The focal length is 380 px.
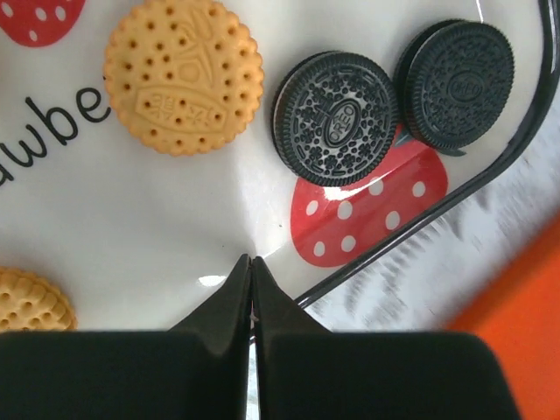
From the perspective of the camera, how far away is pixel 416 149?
16.0cm

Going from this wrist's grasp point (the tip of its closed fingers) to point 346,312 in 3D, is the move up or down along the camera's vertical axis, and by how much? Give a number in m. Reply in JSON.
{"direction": "down", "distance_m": 0.029}

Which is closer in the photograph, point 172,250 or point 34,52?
point 34,52

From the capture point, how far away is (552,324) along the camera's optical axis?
24.0cm

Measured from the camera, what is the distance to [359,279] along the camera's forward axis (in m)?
0.176

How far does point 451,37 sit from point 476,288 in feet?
0.438

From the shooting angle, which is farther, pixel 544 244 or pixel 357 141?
pixel 544 244

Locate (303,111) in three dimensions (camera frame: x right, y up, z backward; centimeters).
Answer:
(0.8, 3.3, -12.6)

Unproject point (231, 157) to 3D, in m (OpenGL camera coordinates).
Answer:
(-0.018, 0.019, -0.134)

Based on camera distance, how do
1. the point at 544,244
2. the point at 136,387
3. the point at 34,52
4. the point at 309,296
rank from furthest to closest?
the point at 544,244 > the point at 309,296 > the point at 34,52 > the point at 136,387

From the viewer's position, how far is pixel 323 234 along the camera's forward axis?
0.160m

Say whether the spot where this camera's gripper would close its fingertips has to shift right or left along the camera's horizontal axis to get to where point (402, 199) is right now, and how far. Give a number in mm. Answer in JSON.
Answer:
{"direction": "right", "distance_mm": 64}

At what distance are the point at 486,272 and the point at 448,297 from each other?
0.081 feet

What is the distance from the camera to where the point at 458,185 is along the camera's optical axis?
0.575 ft

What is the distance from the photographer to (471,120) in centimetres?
15.0

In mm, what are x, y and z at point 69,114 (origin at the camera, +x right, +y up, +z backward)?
(-65, 30, -112)

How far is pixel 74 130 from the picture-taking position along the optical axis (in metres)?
0.114

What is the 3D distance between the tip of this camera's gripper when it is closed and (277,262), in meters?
0.013

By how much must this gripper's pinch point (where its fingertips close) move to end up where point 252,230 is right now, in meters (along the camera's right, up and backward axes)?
(0.000, 0.012, 0.001)

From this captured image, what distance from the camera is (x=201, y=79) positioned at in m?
0.113

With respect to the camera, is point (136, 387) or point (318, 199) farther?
point (318, 199)

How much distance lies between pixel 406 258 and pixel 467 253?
0.121 ft

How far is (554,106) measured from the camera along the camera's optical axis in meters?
0.178

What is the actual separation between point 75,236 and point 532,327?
25.6 centimetres

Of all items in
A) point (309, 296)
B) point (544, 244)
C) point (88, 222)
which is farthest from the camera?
point (544, 244)

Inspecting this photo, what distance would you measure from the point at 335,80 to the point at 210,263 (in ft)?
0.267

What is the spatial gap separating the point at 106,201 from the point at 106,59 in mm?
46
